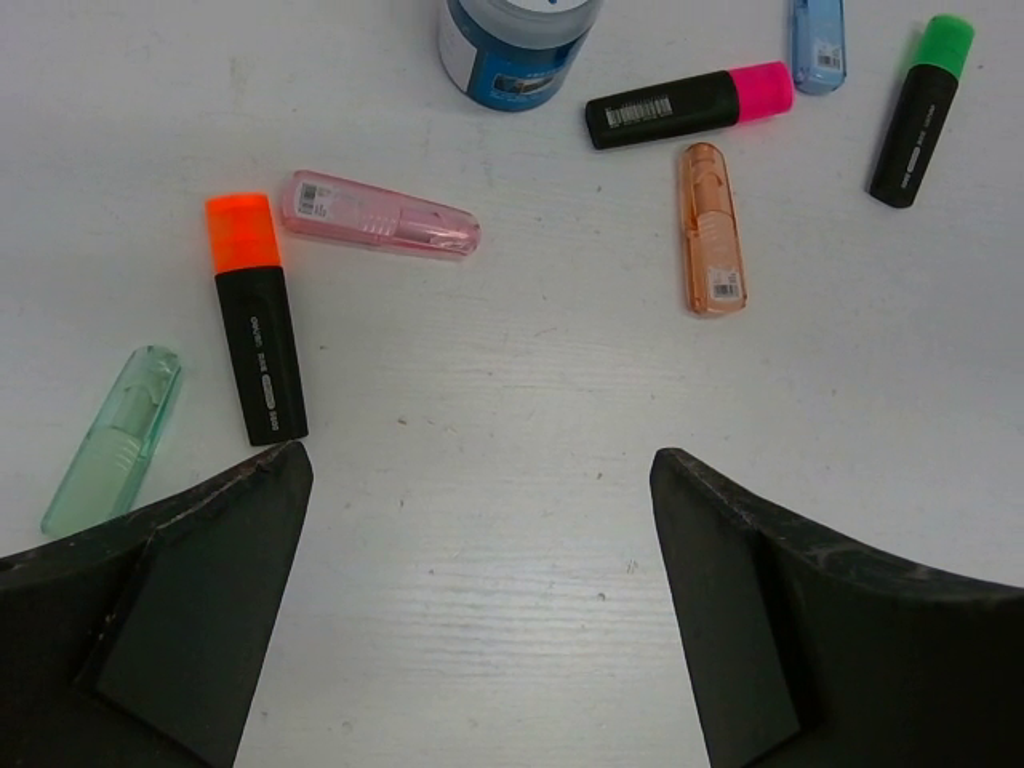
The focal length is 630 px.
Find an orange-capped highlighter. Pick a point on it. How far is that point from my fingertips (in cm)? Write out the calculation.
Where the fingertips would meet: at (477, 460), depth: about 14.9 cm
Orange-capped highlighter: at (256, 312), depth: about 25.6 cm
Forward = object depth - fingertip depth = 25.6 - 14.9 = 10.7 cm
Right of the fingertips: about -9.4 cm
Down from the fingertips: about -4.8 cm
Total distance = sqrt(forward^2 + right^2 + down^2) = sqrt(10.7^2 + (-9.4)^2 + (-4.8)^2) = 15.0 cm
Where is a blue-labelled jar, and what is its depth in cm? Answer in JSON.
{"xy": [516, 40], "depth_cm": 24.4}
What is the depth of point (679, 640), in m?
0.295
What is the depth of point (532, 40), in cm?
24.3
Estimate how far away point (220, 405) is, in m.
0.266
